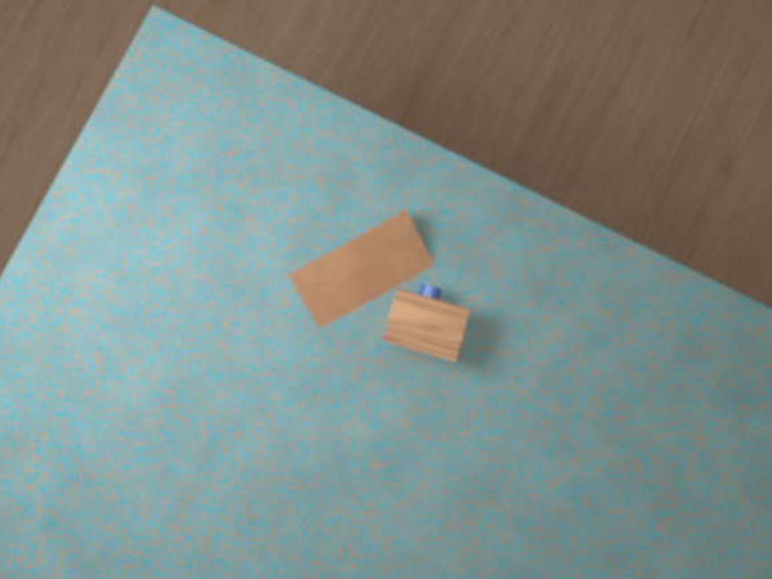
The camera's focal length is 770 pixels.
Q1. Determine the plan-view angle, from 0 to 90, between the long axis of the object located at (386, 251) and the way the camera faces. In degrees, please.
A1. 65

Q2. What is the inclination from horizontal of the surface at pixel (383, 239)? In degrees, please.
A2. 28

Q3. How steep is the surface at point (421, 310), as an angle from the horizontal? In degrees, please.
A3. 0

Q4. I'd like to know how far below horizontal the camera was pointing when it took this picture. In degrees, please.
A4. 86

